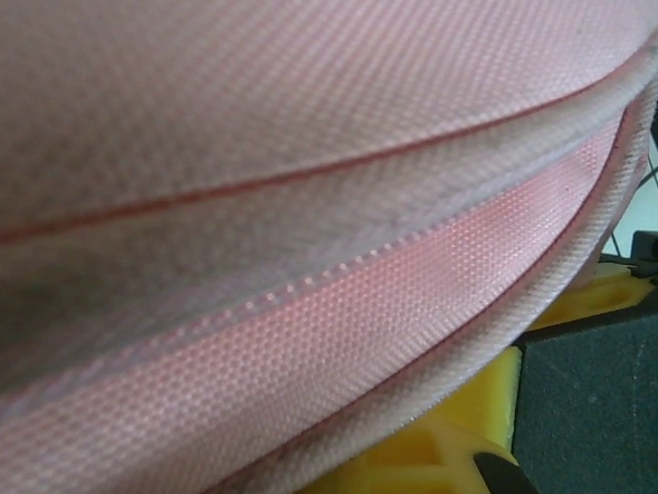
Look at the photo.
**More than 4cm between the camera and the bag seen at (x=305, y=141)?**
yes

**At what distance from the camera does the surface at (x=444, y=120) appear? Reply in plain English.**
It's roughly 6.0cm from the lens.

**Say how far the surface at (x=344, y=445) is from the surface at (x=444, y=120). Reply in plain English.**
It's about 4.7cm.

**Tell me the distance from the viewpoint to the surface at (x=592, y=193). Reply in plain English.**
Estimated at 8.2cm.

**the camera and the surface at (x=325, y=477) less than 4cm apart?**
no

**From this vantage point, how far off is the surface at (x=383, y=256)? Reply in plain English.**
Maybe 6.3cm.

